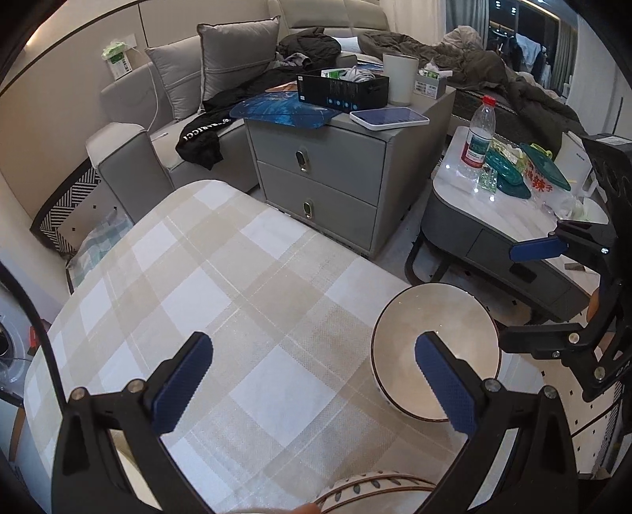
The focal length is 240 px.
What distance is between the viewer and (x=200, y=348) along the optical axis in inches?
3.70

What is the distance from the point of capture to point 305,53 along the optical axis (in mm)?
889

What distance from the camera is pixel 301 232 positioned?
0.313 meters

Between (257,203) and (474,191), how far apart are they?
19.69 inches

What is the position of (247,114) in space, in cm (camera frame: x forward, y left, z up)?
(50.0, 16.3, 36.3)

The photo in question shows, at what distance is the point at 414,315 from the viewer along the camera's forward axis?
0.649 ft

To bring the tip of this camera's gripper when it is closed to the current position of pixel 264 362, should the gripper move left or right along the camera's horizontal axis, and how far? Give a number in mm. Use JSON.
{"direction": "left", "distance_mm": 49}

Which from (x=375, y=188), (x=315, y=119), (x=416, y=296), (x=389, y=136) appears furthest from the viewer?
(x=375, y=188)

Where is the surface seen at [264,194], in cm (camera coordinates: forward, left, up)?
(79.9, 16.8, 23.4)

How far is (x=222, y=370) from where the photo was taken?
0.219 meters

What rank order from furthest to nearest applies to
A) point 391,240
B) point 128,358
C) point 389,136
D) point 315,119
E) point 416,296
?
point 391,240, point 315,119, point 389,136, point 128,358, point 416,296

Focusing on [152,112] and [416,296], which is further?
[152,112]

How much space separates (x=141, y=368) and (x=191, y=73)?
120.6 centimetres

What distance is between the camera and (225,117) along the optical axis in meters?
0.745

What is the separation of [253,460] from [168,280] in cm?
24.4

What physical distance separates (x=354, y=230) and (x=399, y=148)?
0.884 ft

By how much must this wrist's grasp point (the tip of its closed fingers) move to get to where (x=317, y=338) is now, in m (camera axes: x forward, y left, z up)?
(0.104, -0.004, -0.041)

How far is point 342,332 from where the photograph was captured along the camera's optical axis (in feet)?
0.776

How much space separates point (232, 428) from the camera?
0.605 feet

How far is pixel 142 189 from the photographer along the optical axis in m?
0.582

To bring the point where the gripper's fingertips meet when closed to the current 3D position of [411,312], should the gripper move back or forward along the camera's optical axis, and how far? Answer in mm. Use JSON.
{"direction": "forward", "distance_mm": 66}

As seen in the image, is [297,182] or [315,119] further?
[297,182]

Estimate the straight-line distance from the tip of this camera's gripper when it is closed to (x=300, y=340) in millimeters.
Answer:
114

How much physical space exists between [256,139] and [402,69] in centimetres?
42.8

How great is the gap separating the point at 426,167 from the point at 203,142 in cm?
75.6

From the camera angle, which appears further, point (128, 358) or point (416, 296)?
point (128, 358)

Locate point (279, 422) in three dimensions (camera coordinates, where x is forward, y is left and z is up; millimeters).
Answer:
(189, 32, -147)
